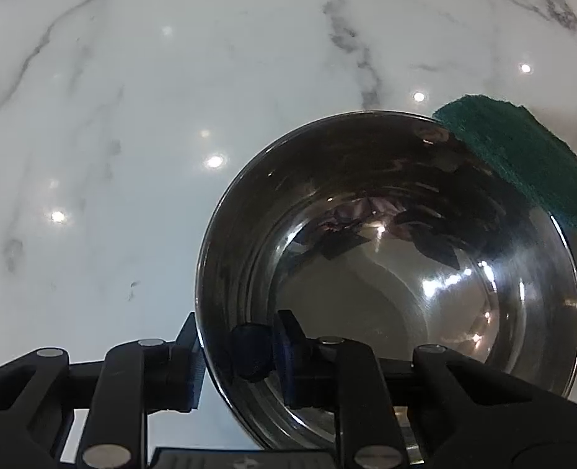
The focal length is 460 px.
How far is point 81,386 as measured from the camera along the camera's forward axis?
0.286ft

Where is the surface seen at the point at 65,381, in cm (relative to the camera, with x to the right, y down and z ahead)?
(-4.5, 3.1, 8.4)

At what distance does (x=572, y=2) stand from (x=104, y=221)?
40.5 cm

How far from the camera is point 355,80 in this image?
0.863 feet

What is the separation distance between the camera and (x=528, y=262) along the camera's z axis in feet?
0.490

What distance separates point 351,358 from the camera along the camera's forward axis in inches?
3.75

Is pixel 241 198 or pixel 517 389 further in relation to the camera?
pixel 241 198

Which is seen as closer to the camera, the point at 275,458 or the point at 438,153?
the point at 275,458

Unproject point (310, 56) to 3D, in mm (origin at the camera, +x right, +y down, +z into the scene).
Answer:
(15, -109, 271)

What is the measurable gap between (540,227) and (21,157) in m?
0.269

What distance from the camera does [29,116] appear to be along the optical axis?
0.255 meters

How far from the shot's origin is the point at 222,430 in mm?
185

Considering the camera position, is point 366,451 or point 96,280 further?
point 96,280

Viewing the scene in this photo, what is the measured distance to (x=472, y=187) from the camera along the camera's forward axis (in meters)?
0.156

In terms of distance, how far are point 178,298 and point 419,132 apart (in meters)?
0.129

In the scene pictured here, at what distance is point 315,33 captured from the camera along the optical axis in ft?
0.918

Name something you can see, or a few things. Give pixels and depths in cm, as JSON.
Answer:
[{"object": "white marble table", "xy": [49, 110], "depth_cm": 25.6}, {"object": "shiny metal bowl", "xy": [390, 259], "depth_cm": 17.8}]

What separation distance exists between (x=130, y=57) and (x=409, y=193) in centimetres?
20.7
